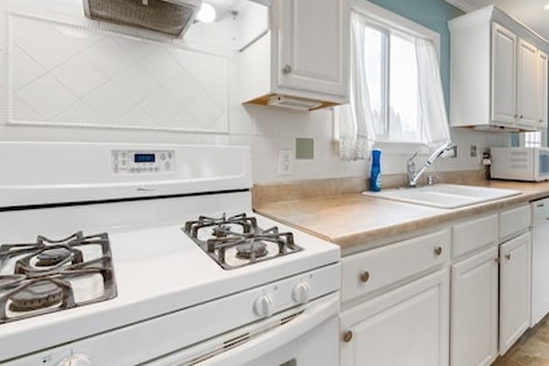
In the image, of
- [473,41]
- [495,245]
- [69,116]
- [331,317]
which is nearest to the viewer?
[331,317]

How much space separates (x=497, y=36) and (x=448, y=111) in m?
0.63

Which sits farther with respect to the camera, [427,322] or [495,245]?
[495,245]

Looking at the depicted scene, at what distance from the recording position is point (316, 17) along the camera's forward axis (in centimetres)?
123

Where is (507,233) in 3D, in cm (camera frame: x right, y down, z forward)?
(119, 26, 151)

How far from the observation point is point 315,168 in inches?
65.7

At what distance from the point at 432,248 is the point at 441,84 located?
1.57 m

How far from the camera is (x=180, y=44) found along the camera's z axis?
1.29 metres

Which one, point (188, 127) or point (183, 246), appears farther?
point (188, 127)

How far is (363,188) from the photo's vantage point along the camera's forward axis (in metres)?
1.84

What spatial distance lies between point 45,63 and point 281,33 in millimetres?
750

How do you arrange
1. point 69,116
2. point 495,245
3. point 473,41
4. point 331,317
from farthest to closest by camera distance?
point 473,41 → point 495,245 → point 69,116 → point 331,317

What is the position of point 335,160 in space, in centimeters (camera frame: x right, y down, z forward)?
(34, -13, 173)

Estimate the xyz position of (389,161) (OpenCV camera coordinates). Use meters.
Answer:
(0.74, -0.14, 1.96)

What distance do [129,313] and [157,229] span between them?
55 centimetres

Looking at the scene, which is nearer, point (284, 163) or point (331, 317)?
point (331, 317)

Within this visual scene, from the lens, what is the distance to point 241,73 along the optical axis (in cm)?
140

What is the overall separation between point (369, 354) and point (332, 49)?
3.68 feet

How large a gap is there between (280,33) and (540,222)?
187cm

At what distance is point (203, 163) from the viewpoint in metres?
1.31

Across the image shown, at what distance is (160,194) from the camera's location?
1.23 metres

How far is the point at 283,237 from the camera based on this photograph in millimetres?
964

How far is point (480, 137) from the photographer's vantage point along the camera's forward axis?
254cm
